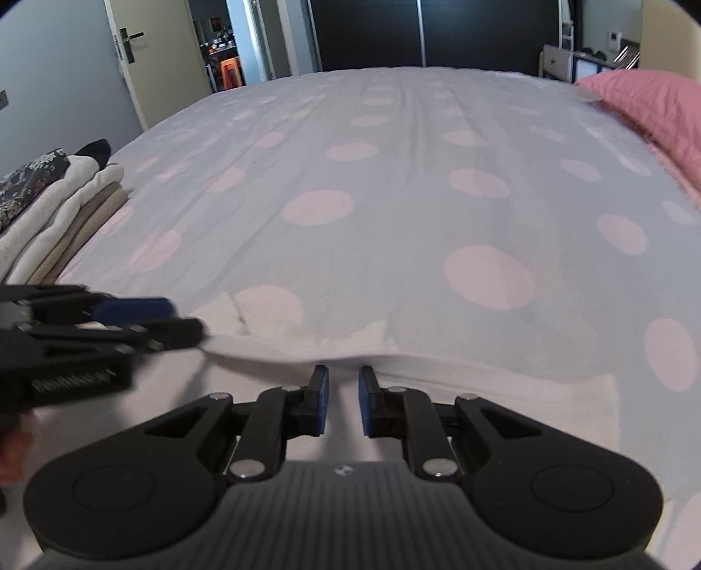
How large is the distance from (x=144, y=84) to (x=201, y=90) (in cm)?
61.5

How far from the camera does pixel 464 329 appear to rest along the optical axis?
8.14 inches

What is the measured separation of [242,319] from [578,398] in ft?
0.722

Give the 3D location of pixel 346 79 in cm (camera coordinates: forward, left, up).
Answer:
(87.9, -0.5, 68.5)

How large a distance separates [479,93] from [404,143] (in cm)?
42.9

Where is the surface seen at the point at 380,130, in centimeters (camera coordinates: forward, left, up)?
(47.5, -5.7, 26.3)

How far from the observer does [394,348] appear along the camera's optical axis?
0.196 metres

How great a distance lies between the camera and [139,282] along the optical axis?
0.284 meters

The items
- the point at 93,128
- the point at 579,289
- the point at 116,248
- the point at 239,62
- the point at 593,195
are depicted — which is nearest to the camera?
the point at 579,289

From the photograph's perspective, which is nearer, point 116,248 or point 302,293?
point 302,293

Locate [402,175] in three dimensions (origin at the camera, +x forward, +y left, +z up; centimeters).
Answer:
(36.0, -6.7, 14.0)

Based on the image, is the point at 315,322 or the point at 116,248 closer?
the point at 315,322

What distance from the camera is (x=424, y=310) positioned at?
22.2 centimetres

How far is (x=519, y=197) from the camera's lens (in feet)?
1.008

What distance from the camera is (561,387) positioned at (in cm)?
14.7

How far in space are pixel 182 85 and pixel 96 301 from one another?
2442mm

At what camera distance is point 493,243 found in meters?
0.261

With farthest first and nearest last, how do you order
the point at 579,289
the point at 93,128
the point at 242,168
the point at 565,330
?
the point at 93,128 → the point at 242,168 → the point at 579,289 → the point at 565,330

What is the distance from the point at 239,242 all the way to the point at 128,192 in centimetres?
36.7

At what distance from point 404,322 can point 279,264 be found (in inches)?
4.66

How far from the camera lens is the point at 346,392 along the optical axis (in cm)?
16.3

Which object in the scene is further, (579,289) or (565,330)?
(579,289)

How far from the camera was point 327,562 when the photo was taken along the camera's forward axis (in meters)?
0.035
